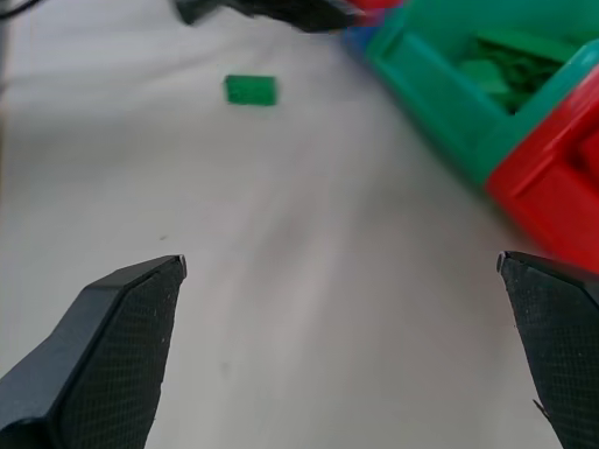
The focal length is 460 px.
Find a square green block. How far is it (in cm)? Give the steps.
Pixel: (244, 89)
Edges: (225, 89), (276, 91)
Apparent size = √((276 - 225)² + (91 - 89)²) = 51 px
Real size ≈ 3.2 cm
Depth = focal length × real size / apparent size = 460 × 3.2 / 51 = 28.9 cm
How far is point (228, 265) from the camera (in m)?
0.219
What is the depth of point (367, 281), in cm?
20.9
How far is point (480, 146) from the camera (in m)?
0.215
